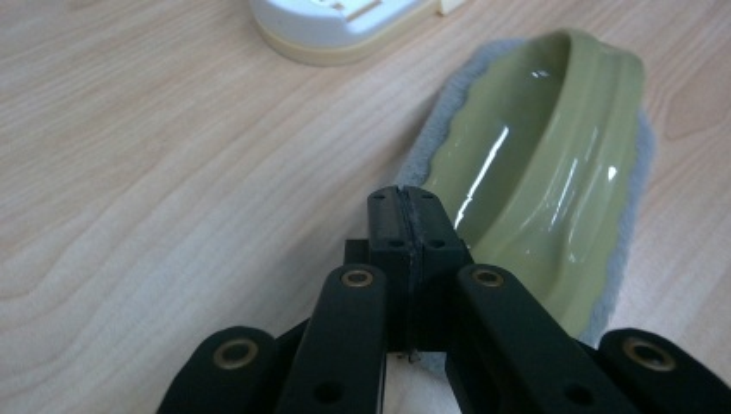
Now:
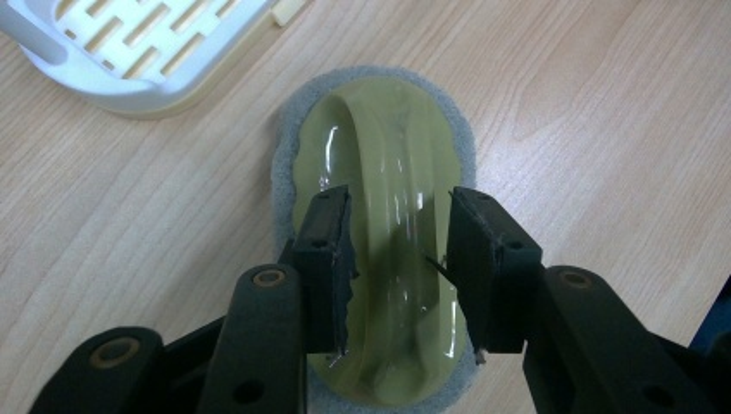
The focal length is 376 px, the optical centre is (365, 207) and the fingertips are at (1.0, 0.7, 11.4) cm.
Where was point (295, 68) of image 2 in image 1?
[452, 47]
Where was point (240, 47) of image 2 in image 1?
[409, 19]
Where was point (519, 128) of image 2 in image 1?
[671, 129]
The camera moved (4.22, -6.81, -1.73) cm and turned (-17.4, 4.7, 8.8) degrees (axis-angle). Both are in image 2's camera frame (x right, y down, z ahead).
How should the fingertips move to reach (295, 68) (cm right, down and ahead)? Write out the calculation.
In image 1: (452, 47)
Lens distortion: small
Without the rotation = (452, 47) rotated by (17.4, -4.7, -8.8) degrees = (395, -122)
Parallax in y = -122 - 68 = -190 px
Pixels from centre = -122 - 207 = -329 px
Depth = (focal length * move down - pixels from centre * move ahead) / parallax = (376 * (-6.81) - (-329) * (-1.73)) / (-190) = (-2560.56 - 569.17) / (-190) = -3129.73 / (-190) = 16.5 cm
Right of the camera = (x - centre x) * depth / focal length = (295 - 365) * 16.5 / 376 = -3.1 cm
Down from the camera = (y - centre y) * depth / focal length = (68 - 207) * 16.5 / 376 = -6.1 cm
Offset = (right, down, depth) - fingertips = (-3.1, -6.1, 16.5) - (1.0, 0.7, 11.4) = (-4.1, -6.8, 5.1) cm
Between the fingers? no
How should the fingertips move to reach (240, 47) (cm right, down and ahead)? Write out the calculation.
In image 1: (409, 19)
Lens distortion: small
Without the rotation = (409, 19) rotated by (17.4, -4.7, -8.8) degrees = (338, -158)
Parallax in y = -158 - 47 = -205 px
Pixels from centre = -158 - 207 = -365 px
Depth = (focal length * move down - pixels from centre * move ahead) / parallax = (376 * (-6.81) - (-365) * (-1.73)) / (-205) = (-2560.56 - 631.45) / (-205) = -3192.01 / (-205) = 15.6 cm
Right of the camera = (x - centre x) * depth / focal length = (240 - 365) * 15.6 / 376 = -5.2 cm
Down from the camera = (y - centre y) * depth / focal length = (47 - 207) * 15.6 / 376 = -6.6 cm
Offset = (right, down, depth) - fingertips = (-5.2, -6.6, 15.6) - (1.0, 0.7, 11.4) = (-6.2, -7.3, 4.2) cm
Between the fingers? no
